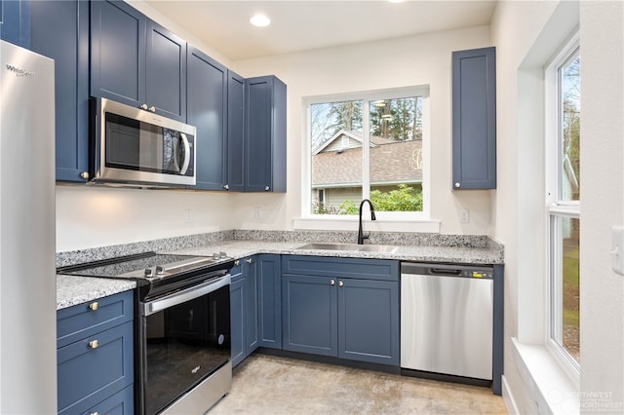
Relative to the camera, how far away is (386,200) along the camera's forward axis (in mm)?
3391

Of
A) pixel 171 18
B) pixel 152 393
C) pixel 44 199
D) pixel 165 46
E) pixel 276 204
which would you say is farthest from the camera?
pixel 276 204

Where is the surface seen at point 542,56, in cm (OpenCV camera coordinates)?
(110, -72, 175)

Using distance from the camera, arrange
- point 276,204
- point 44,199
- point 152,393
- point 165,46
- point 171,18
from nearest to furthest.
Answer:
point 44,199 < point 152,393 < point 165,46 < point 171,18 < point 276,204

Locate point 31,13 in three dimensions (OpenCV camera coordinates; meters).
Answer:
(-1.18, -0.82, 1.55)

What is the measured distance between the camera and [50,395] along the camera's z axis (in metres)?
1.12

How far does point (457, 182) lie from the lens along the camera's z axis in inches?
110

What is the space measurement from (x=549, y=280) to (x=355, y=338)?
140 centimetres

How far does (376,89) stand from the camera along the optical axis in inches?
131

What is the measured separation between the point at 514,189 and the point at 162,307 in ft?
6.53

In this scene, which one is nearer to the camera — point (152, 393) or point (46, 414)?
point (46, 414)

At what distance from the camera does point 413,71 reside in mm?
3217

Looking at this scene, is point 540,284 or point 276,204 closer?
point 540,284

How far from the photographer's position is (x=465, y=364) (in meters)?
2.51

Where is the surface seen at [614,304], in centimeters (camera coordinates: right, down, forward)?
(68, 22, 83)

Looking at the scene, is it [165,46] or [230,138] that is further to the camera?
[230,138]

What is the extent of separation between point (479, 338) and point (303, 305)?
1.27 metres

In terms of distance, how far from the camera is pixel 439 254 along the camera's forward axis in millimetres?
2607

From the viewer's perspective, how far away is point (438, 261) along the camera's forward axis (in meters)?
2.56

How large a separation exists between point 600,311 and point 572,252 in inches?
33.1

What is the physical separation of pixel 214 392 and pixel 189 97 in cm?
196

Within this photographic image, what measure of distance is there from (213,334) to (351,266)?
1089 mm

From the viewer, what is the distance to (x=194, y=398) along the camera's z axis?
2.06m
